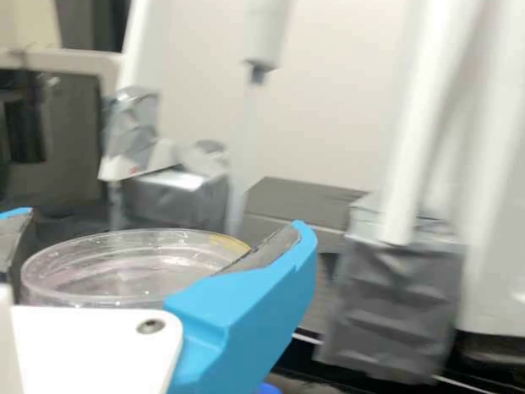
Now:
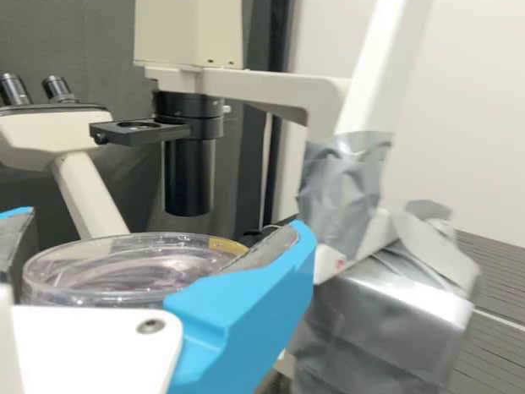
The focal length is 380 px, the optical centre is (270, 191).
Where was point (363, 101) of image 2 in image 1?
[131, 69]
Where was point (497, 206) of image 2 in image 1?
[304, 159]
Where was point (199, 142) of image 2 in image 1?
[32, 105]
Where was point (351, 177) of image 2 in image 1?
[128, 114]
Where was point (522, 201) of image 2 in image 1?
[320, 154]
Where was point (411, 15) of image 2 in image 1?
[155, 19]
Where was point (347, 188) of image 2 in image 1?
[127, 121]
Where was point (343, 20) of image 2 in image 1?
[177, 10]
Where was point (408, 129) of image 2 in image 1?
[238, 104]
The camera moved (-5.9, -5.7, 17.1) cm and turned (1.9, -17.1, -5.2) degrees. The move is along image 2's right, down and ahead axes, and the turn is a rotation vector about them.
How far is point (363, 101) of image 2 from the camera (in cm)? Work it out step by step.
Same point in image 1: (131, 69)
Lens distortion: small
Without the rotation = (131, 69) rotated by (-1.9, 17.1, 5.2) degrees = (261, 83)
Shift in x = 261 - 363 = -102 px
Pixels from centre = 261 - 270 = -9 px
Depth = (focal length * move right - pixels from centre * move ahead) / shift = (380 * (-5.9) - (-9) * 17.1) / (-102) = (-2242 - (-153.9)) / (-102) = -2088.1 / (-102) = 20.5 cm
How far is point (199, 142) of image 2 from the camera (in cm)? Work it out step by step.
Same point in image 1: (32, 105)
Lens distortion: small
Without the rotation = (32, 105) rotated by (-1.9, 17.1, 5.2) degrees = (176, 114)
Shift in y = 114 - 142 = -28 px
Pixels from centre = 114 - 191 = -77 px
Depth = (focal length * move down - pixels from centre * move ahead) / shift = (380 * (-5.7) - (-77) * 17.1) / (-28) = (-2166 - (-1316.7)) / (-28) = -849.3 / (-28) = 30.3 cm
